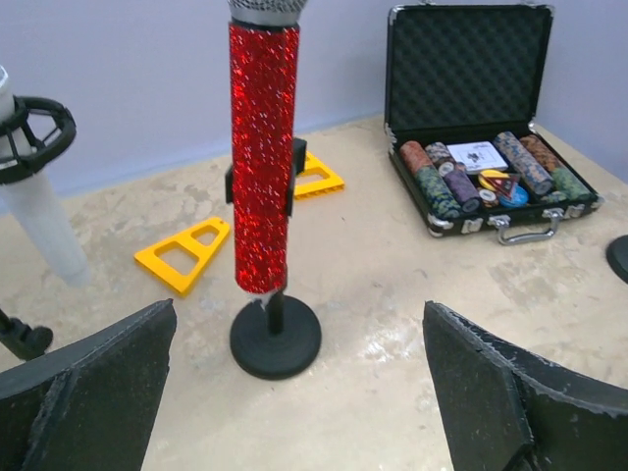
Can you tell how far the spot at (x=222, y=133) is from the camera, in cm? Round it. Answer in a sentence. Measured from the camera, the spot at (x=222, y=133) is 75 centimeters away.
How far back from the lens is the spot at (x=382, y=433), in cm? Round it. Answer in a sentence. In this image, the depth of the spot at (x=382, y=433) is roughly 44 centimeters.
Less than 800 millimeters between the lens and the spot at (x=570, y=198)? Yes
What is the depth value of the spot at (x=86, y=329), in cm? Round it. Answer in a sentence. Along the camera's viewing axis, the spot at (x=86, y=329) is 51 centimeters out.
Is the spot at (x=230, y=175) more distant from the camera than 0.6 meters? No
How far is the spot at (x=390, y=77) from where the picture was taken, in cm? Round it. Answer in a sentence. The range from the camera to the spot at (x=390, y=77) is 71 centimeters.
